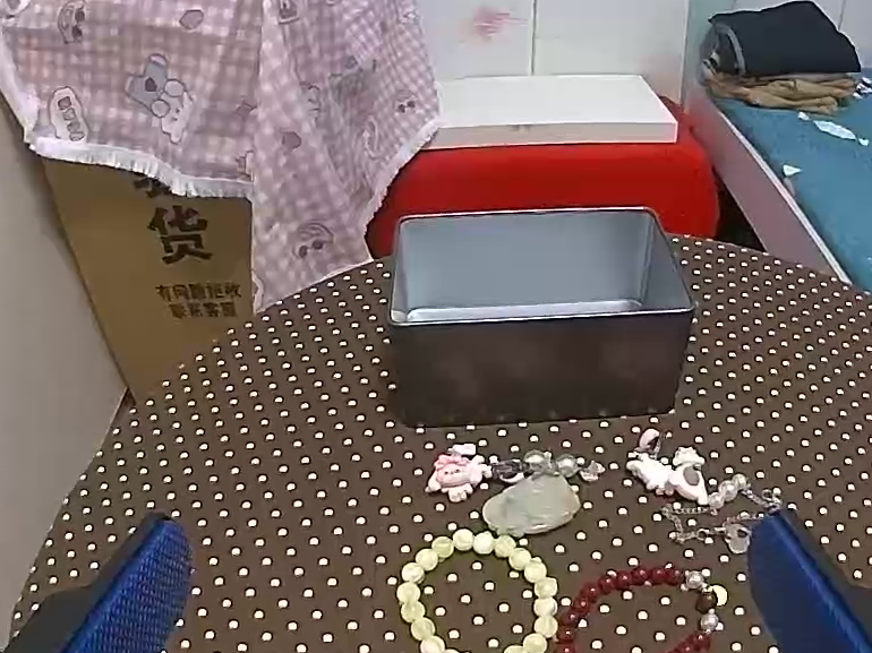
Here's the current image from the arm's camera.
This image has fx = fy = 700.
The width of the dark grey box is 142 mm.
